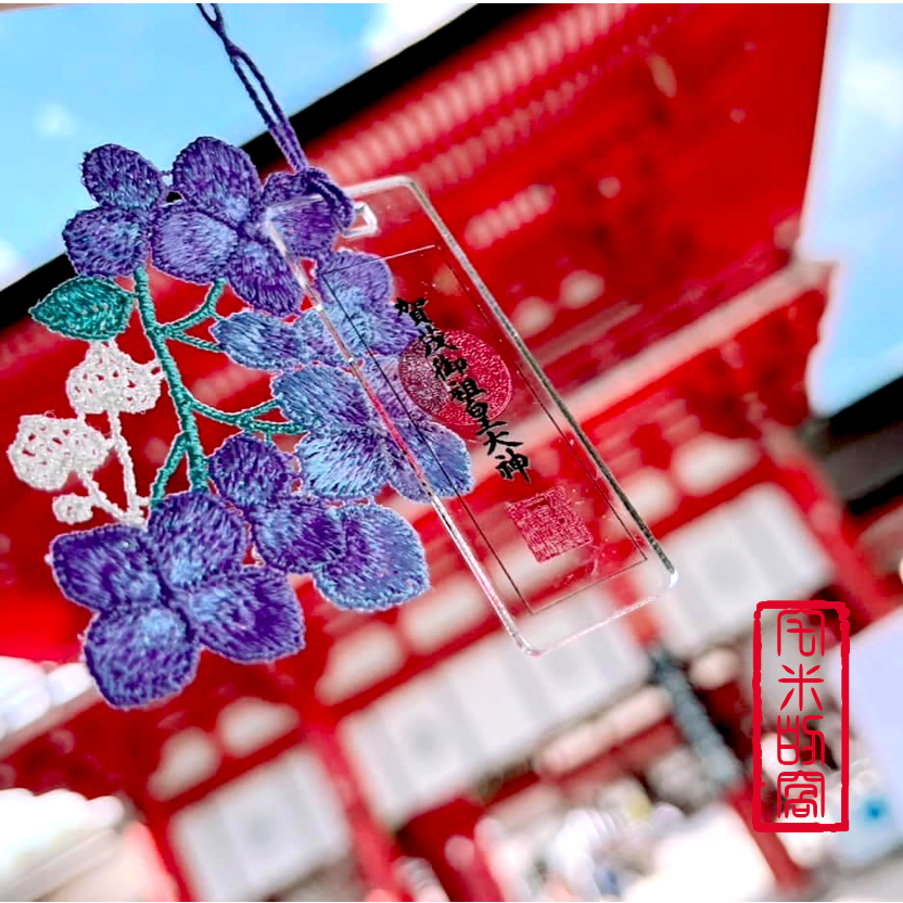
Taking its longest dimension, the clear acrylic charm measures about 5.2 cm.
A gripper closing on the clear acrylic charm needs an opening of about 1.7 cm.
